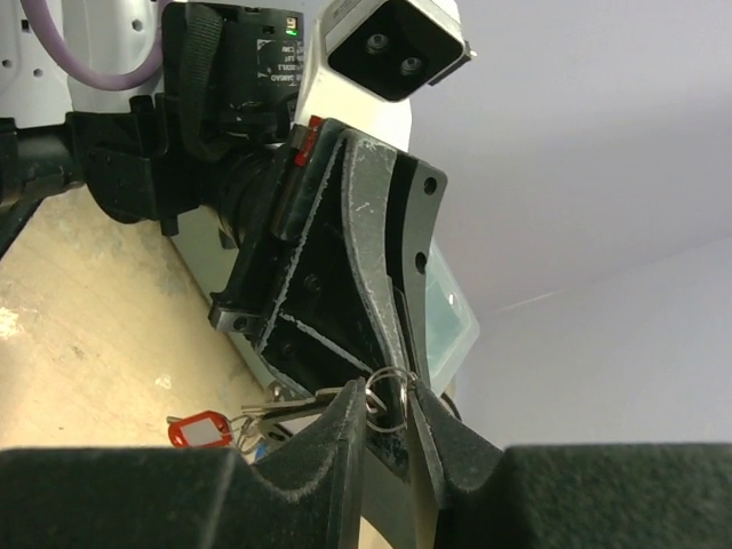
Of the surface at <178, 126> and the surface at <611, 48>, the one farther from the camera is the surface at <611, 48>.
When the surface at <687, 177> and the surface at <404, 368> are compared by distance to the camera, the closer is the surface at <404, 368>.
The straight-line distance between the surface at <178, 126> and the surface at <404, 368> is 183 millimeters.
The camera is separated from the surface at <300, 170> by 191 millimeters.
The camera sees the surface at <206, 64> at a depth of 235 millimeters.
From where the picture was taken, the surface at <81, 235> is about 519 millimeters away.
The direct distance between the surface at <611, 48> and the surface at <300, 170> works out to 539 millimeters.
